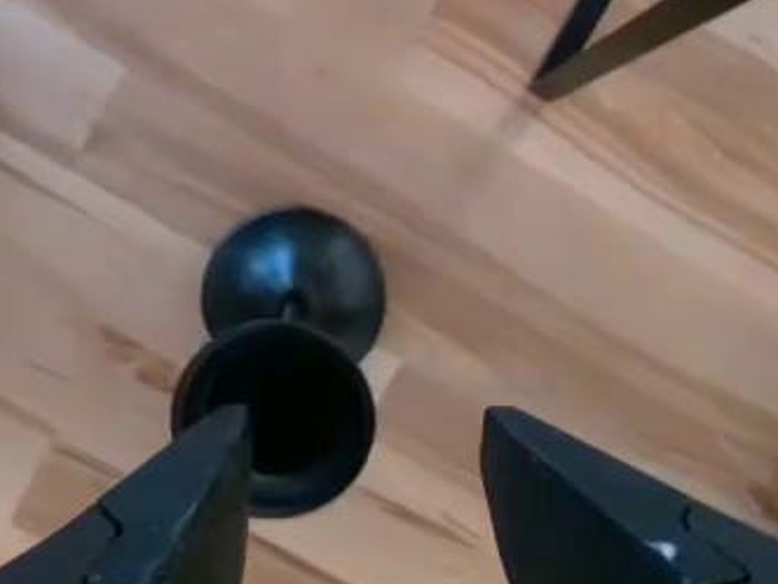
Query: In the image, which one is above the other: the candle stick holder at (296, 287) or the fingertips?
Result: the candle stick holder at (296, 287)
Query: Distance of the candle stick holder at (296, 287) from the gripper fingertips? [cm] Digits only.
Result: 17.1
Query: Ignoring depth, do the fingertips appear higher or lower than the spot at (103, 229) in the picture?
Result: lower
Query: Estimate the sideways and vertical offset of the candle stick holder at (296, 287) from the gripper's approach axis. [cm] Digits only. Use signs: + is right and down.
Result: -1.5, 3.7
